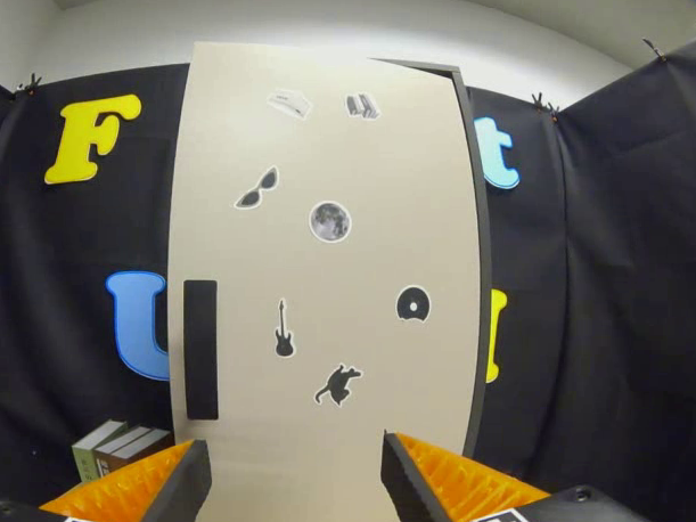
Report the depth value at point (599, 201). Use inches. Maybe 39.9 in.
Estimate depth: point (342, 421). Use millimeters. About 370 mm.
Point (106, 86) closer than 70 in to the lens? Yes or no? yes
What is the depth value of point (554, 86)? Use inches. Estimated at 52.4 in.
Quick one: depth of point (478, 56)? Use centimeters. 130.0 cm from the camera.
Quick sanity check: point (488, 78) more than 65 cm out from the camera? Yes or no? yes
